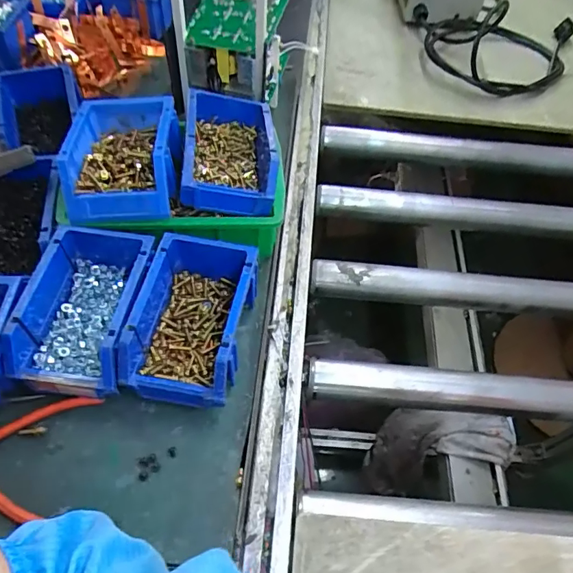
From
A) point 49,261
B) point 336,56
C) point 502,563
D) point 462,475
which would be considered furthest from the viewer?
point 336,56

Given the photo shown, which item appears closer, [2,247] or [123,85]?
[2,247]

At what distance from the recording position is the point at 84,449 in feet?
1.379

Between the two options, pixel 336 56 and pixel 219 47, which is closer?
pixel 219 47

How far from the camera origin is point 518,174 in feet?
2.744

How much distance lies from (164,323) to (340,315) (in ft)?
3.404

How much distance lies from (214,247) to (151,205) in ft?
0.252

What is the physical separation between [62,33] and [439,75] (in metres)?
0.659

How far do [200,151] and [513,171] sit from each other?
582 millimetres

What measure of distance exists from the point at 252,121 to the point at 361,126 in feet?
0.957

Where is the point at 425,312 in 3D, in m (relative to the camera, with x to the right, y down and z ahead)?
(0.235, 0.045, 0.767)

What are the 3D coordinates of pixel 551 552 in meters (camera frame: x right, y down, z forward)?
(0.240, 0.241, 0.402)

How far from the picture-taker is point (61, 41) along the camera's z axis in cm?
78.6

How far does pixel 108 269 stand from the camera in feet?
1.685

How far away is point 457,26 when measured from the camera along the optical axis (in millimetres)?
917

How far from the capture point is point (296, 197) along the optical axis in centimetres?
65.1

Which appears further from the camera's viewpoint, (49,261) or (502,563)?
(49,261)

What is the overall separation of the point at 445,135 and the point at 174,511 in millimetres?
695

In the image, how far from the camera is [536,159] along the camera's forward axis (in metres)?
0.804

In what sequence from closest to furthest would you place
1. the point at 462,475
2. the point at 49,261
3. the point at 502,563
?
1. the point at 502,563
2. the point at 49,261
3. the point at 462,475

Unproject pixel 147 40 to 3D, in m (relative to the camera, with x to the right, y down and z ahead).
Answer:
(-0.243, -0.431, 0.830)

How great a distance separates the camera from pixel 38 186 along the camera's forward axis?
21.97 inches

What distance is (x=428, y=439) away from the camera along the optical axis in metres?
0.721
